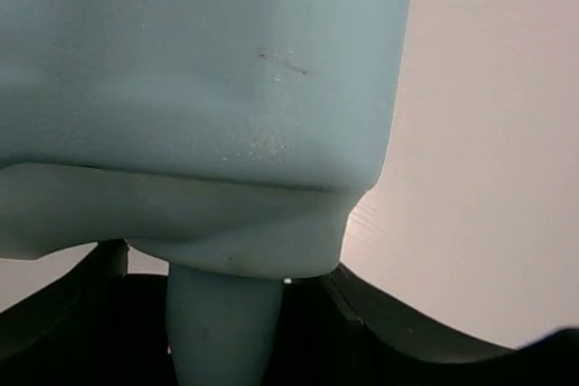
Which vertical line of a 3x3 composition grid lies closer to the shell: right or left?
left

In a 1x2 grid whose cells are indexed by increasing x, which cell contains the shell, column 1 or column 0?
column 0

